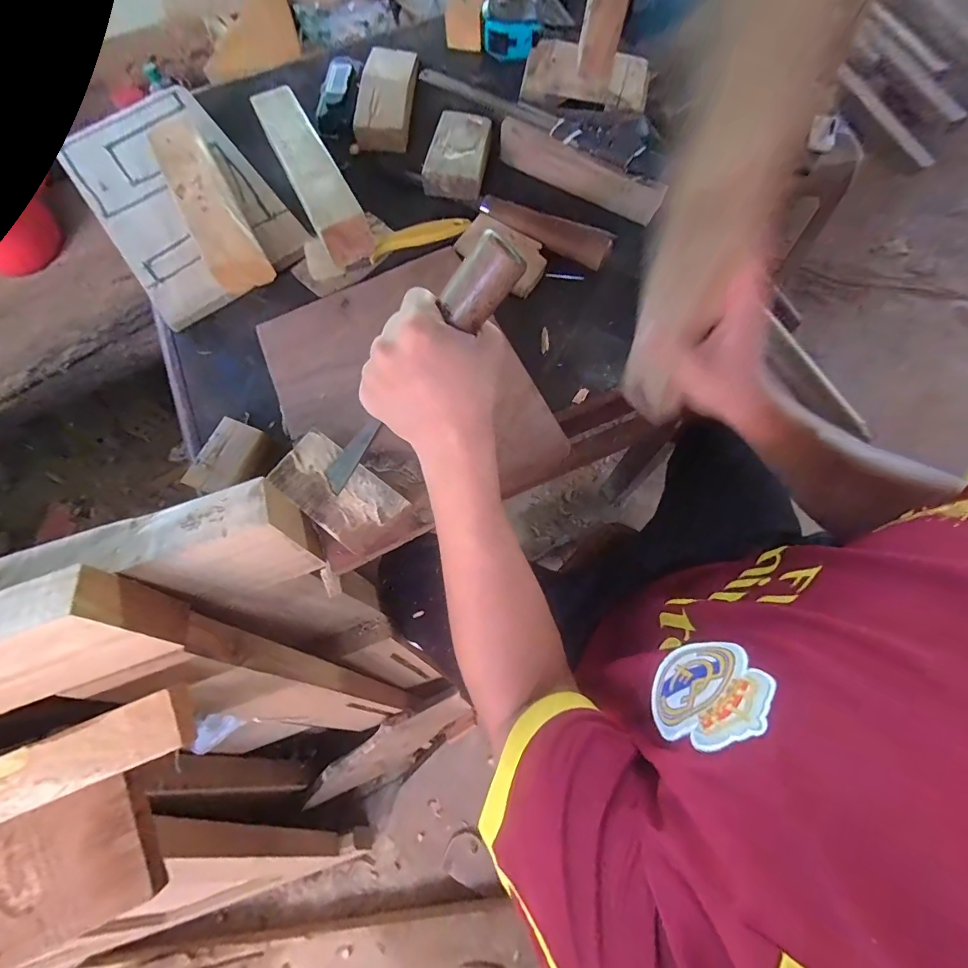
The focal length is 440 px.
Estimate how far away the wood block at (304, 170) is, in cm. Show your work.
Edges: (281, 86), (345, 269)
Actual size ≈ 20.8 cm
Size in the image = √((345 − 281)² + (269 − 86)²) = 194 px
Depth = focal length × actual size / size in the image = 440 × 20.8 / 194 = 47.2 cm
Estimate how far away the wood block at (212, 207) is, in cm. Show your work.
Edges: (168, 120), (252, 290)
Actual size ≈ 20.3 cm
Size in the image = √((252 − 168)² + (290 − 120)²) = 190 px
Depth = focal length × actual size / size in the image = 440 × 20.3 / 190 = 47.0 cm
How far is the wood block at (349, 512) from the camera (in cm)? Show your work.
Edges: (288, 451), (394, 541)
Actual size ≈ 11.7 cm
Size in the image = √((394 − 288)² + (541 − 451)²) = 139 px
Depth = focal length × actual size / size in the image = 440 × 11.7 / 139 = 37.0 cm
